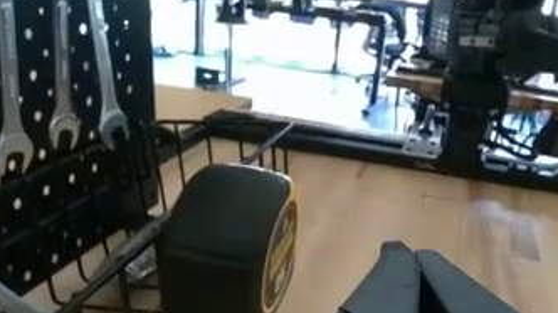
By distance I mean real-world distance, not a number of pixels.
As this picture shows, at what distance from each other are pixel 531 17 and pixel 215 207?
0.410 metres

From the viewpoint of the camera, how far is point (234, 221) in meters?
0.245

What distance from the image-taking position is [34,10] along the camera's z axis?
35.4cm

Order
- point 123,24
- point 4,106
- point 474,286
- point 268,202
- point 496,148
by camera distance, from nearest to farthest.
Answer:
point 474,286
point 268,202
point 4,106
point 123,24
point 496,148

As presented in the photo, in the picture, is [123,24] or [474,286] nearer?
[474,286]

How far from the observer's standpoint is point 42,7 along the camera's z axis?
360mm

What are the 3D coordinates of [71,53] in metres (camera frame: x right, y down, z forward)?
(-0.134, -0.067, 0.386)

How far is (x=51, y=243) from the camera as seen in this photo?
1.266 ft

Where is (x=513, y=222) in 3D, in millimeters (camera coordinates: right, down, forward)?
(222, 63, 487)

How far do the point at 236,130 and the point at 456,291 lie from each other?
1.940ft

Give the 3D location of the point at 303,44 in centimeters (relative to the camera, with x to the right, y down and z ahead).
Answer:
(18.5, -78.3, 389.0)

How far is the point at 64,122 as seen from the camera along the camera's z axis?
386 mm

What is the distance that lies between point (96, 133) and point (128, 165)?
42 mm

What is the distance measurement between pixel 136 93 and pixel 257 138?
22.4cm

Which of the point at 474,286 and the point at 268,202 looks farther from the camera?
the point at 268,202

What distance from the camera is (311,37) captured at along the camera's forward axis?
3854 millimetres

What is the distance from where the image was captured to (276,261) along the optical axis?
0.822ft

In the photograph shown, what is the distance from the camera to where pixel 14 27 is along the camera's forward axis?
1.107 ft

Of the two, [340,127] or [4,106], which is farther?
[340,127]

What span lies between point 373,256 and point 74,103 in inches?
9.51

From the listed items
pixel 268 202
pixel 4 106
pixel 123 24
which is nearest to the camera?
pixel 268 202

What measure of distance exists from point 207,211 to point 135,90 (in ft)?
0.750

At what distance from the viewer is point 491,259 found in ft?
1.384
